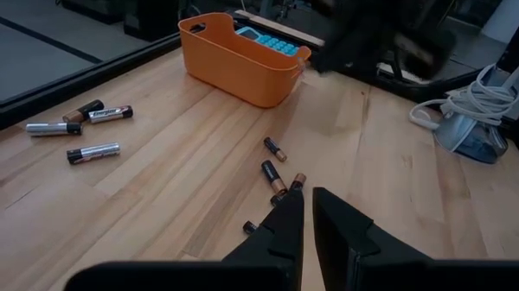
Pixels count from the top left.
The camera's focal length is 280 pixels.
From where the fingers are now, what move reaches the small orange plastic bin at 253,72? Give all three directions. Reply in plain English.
It's 0.050 m to the left, 0.026 m up and 0.338 m forward.

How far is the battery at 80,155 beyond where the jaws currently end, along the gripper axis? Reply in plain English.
Looks like 0.179 m.

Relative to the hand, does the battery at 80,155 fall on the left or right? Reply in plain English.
Going by the photo, left.

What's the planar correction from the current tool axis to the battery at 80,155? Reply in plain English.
The in-plane displacement from the gripper axis to the battery at 80,155 amounts to 0.222 m to the left and 0.049 m down.

